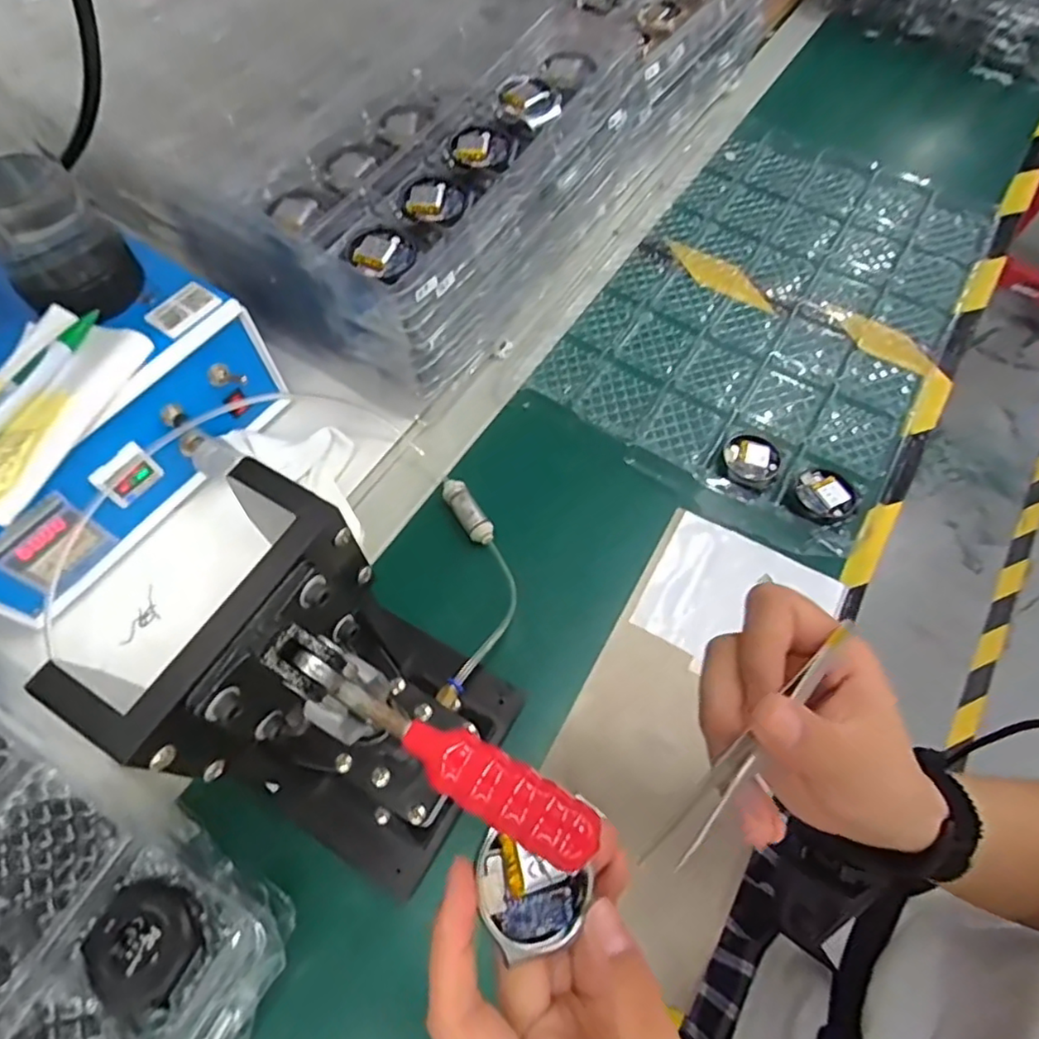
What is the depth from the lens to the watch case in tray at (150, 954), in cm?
26.8
